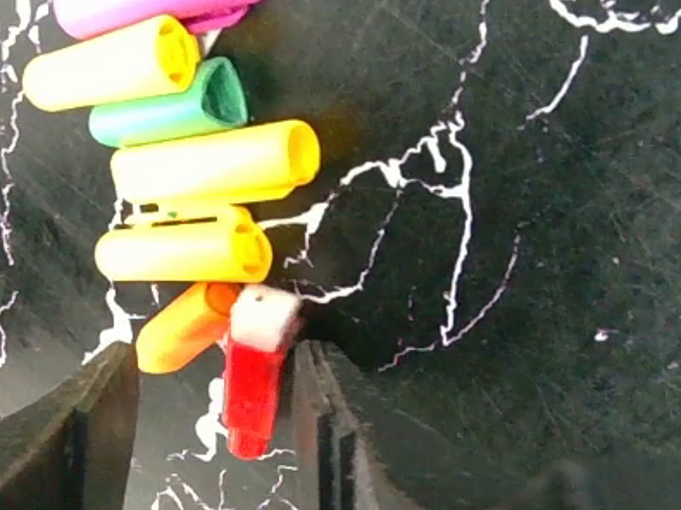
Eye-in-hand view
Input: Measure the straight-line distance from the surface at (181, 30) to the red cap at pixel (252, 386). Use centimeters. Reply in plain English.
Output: They're about 6.9 cm apart.
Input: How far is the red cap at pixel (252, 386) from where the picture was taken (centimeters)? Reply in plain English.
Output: Estimated at 14.7 cm.
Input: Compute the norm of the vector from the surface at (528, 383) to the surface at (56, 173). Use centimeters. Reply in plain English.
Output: I'd say 11.3 cm.
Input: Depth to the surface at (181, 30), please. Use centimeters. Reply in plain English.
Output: Somewhere near 12.3 cm.
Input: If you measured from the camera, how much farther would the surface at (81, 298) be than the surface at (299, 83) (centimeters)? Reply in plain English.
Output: Close to 5.8 cm.
